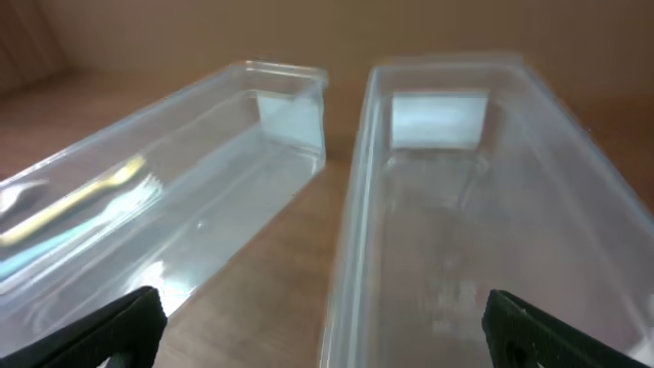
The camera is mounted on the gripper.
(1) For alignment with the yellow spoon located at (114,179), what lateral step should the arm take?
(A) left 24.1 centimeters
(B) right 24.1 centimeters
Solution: A
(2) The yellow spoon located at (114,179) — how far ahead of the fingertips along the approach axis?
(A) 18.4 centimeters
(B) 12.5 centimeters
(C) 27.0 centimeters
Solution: C
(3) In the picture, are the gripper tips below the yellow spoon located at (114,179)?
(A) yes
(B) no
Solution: A
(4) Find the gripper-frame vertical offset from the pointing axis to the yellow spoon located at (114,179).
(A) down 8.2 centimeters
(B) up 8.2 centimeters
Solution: A
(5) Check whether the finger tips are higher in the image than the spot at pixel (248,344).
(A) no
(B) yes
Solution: B
